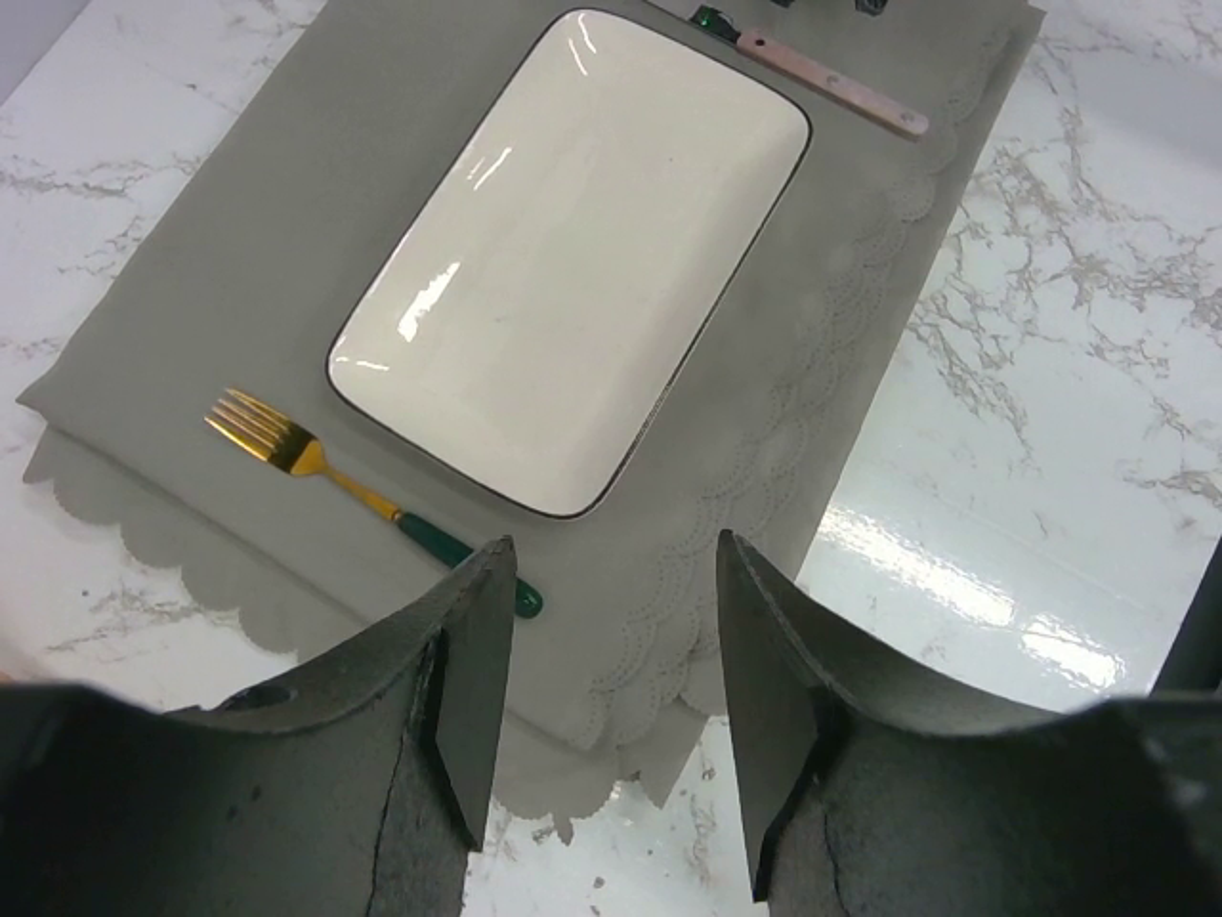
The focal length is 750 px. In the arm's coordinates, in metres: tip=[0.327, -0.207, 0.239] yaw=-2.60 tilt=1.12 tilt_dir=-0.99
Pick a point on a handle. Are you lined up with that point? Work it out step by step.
Handle: pixel (440, 543)
Where the gripper would land if lowered straight down: (652, 605)
Offset right in the picture ~ -0.103 m
Offset up in the picture ~ 0.029 m
Picture right, in the arm's axes = (cos(yaw), sin(yaw)) = (cos(-2.60), sin(-2.60)) = (-0.857, -0.516)
Picture up, in the arm's axes = (-sin(yaw), cos(yaw)) = (0.516, -0.857)
Move = offset right * picture right + offset up * picture up = -0.103 * (-0.857, -0.516) + 0.029 * (0.516, -0.857) = (0.103, 0.028) m
Goal = tip + move = (0.327, -0.207) + (0.103, 0.028) = (0.430, -0.179) m
Length of the move = sqrt(0.103**2 + 0.028**2) = 0.107 m
Lined up (within 0.02 m)? 0.107 >= 0.02, so no
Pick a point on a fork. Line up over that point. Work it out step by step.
Fork: pixel (252, 425)
Where the gripper would land if lowered straight down: (652, 605)
Offset right in the picture ~ -0.203 m
Offset up in the picture ~ 0.091 m
Picture right, in the arm's axes = (cos(yaw), sin(yaw)) = (cos(-2.60), sin(-2.60)) = (-0.857, -0.516)
Picture up, in the arm's axes = (-sin(yaw), cos(yaw)) = (0.516, -0.857)
Move = offset right * picture right + offset up * picture up = -0.203 * (-0.857, -0.516) + 0.091 * (0.516, -0.857) = (0.221, 0.027) m
Goal = tip + move = (0.327, -0.207) + (0.221, 0.027) = (0.548, -0.180) m
Length of the move = sqrt(0.221**2 + 0.027**2) = 0.223 m
Already lined up (within 0.02 m)? 0.223 >= 0.02, so no
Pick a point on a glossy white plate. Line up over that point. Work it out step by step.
Glossy white plate: pixel (520, 339)
Where the gripper would land if lowered straight down: (652, 605)
Offset right in the picture ~ -0.065 m
Offset up in the picture ~ 0.132 m
Picture right, in the arm's axes = (cos(yaw), sin(yaw)) = (cos(-2.60), sin(-2.60)) = (-0.857, -0.516)
Picture up, in the arm's axes = (-sin(yaw), cos(yaw)) = (0.516, -0.857)
Move = offset right * picture right + offset up * picture up = -0.065 * (-0.857, -0.516) + 0.132 * (0.516, -0.857) = (0.124, -0.080) m
Goal = tip + move = (0.327, -0.207) + (0.124, -0.080) = (0.451, -0.287) m
Length of the move = sqrt(0.124**2 + (-0.080)**2) = 0.148 m
Already lined up (within 0.02 m)? 0.148 >= 0.02, so no
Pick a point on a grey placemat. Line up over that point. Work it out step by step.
Grey placemat: pixel (239, 287)
Where the gripper would land if lowered straight down: (652, 605)
Offset right in the picture ~ -0.219 m
Offset up in the picture ~ 0.168 m
Picture right, in the arm's axes = (cos(yaw), sin(yaw)) = (cos(-2.60), sin(-2.60)) = (-0.857, -0.516)
Picture up, in the arm's axes = (-sin(yaw), cos(yaw)) = (0.516, -0.857)
Move = offset right * picture right + offset up * picture up = -0.219 * (-0.857, -0.516) + 0.168 * (0.516, -0.857) = (0.274, -0.031) m
Goal = tip + move = (0.327, -0.207) + (0.274, -0.031) = (0.601, -0.238) m
Length of the move = sqrt(0.274**2 + (-0.031)**2) = 0.276 m
Already lined up (within 0.02 m)? 0.276 >= 0.02, so no
